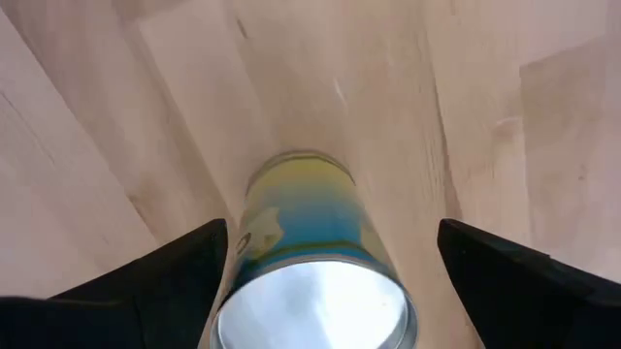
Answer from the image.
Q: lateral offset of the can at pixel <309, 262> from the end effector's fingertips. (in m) left: 0.010
